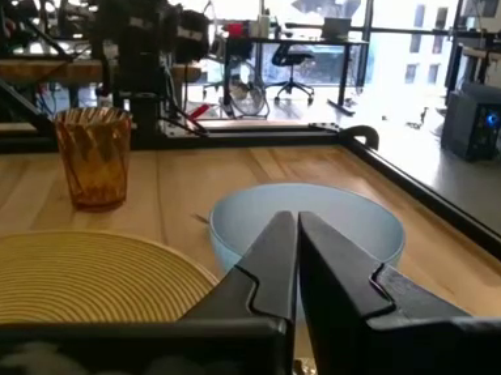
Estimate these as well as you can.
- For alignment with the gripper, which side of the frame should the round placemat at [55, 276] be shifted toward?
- right
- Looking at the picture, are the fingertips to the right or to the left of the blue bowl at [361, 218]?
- left
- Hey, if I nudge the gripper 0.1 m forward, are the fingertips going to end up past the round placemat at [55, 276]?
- no
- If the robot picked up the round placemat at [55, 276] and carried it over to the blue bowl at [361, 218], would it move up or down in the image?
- up
